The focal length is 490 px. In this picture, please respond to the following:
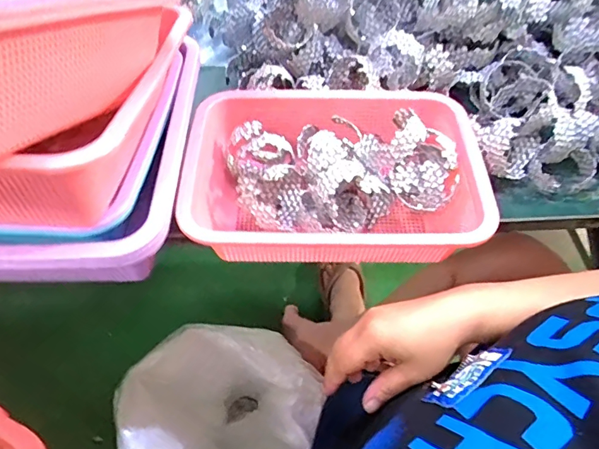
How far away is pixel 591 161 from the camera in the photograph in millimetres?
519

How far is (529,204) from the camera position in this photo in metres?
0.507

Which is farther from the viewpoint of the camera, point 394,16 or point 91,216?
point 394,16

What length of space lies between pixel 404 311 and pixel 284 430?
388 mm

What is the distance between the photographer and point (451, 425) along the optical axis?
247 mm

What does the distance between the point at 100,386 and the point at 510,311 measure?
1073 mm

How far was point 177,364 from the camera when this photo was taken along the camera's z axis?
78.6cm

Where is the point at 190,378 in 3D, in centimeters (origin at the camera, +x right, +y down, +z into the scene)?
(-17.7, 25.1, 79.8)

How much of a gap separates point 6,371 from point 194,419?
608 mm

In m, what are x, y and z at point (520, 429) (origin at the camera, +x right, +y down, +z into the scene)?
(0.102, 0.094, 0.226)

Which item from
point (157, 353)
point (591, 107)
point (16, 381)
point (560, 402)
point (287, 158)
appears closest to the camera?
point (560, 402)

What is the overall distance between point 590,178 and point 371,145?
0.238 m

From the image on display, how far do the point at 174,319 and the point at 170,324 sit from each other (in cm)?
1.6

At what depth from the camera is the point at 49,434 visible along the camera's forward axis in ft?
3.688

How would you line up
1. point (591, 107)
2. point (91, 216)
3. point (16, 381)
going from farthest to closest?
point (16, 381) > point (591, 107) > point (91, 216)

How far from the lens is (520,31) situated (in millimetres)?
576

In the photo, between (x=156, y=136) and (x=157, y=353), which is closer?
(x=156, y=136)

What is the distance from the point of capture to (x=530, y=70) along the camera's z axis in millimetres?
537

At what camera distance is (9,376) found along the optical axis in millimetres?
1131

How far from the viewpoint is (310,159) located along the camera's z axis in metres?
0.471

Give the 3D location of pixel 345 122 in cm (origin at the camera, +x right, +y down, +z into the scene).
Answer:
(4.7, -10.4, 49.8)

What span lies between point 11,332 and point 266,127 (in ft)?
3.130

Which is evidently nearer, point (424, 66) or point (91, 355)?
point (424, 66)
